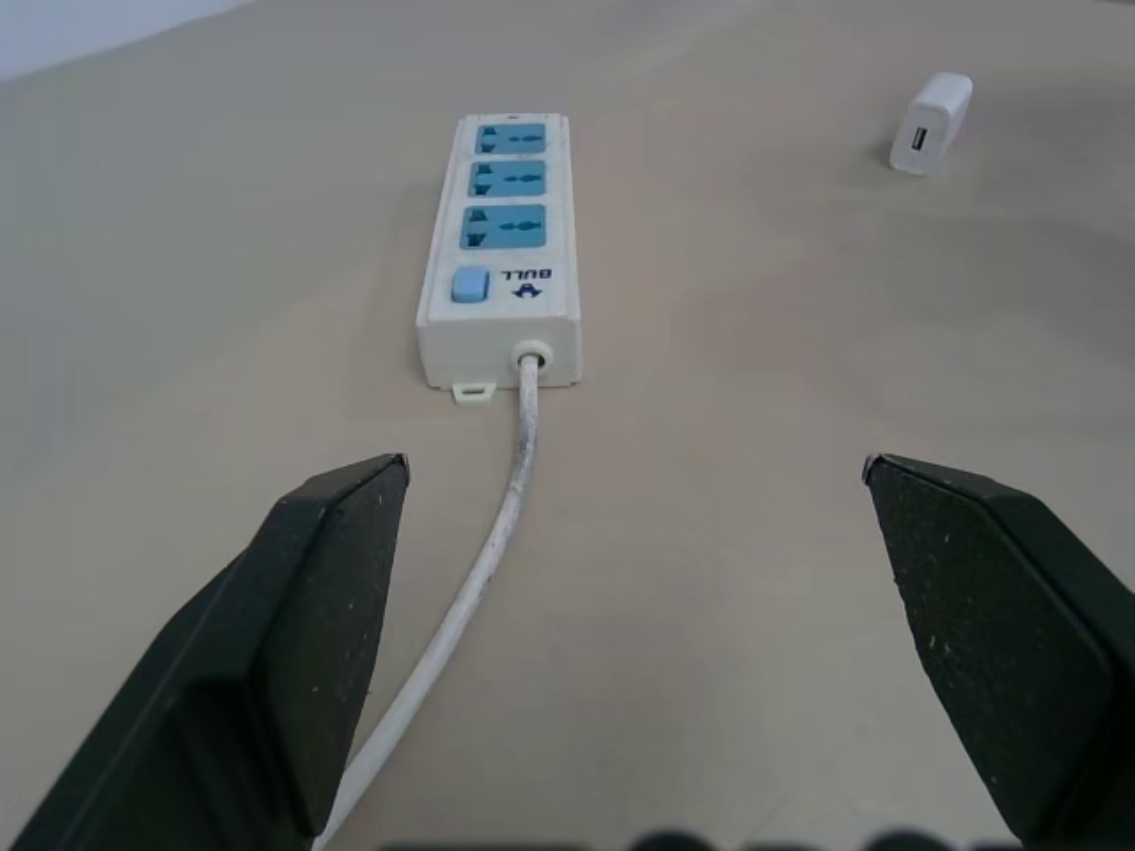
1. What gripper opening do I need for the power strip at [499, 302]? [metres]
0.053 metres
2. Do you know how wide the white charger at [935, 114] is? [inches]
1.1 inches
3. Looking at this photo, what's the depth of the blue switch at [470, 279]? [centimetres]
24.3 centimetres
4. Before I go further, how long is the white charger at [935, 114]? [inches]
2.1 inches
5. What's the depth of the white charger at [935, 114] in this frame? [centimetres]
34.6 centimetres
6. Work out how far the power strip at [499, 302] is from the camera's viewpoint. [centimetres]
24.0 centimetres
